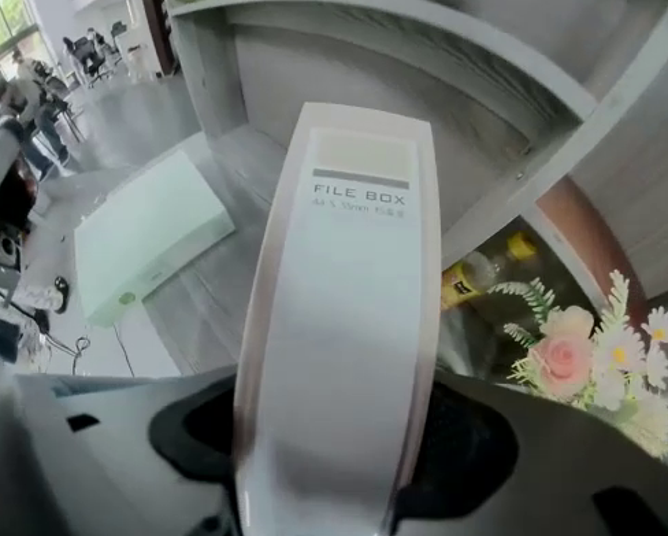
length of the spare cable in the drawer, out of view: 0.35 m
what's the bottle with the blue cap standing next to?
the bottle's cap is yellow, not blue; it's near the flowers
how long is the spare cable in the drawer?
the spare cable is 0.35 m long.
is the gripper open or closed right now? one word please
open
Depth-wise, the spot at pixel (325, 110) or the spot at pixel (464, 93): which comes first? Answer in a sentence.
Measured from the camera, the closer of the spot at pixel (325, 110) and the spot at pixel (464, 93) is the spot at pixel (325, 110).
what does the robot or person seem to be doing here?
moving a file box at a shelf
